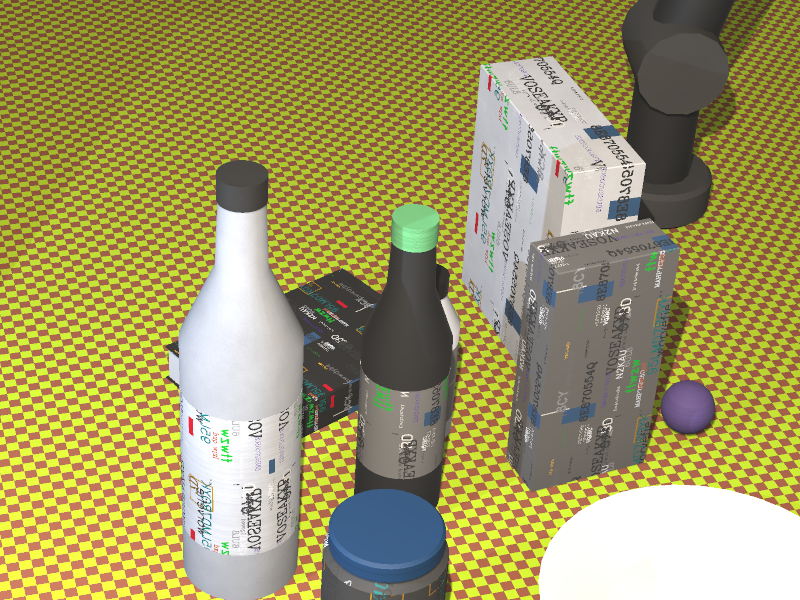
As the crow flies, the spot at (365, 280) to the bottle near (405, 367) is 0.3 m.
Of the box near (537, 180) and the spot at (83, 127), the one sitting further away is the spot at (83, 127).
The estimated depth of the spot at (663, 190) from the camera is 1.6 m.
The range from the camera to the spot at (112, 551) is 1.2 m.
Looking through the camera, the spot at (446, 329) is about 1.2 m away.
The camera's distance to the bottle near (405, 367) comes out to 1.2 m.
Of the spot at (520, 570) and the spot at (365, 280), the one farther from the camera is the spot at (365, 280).
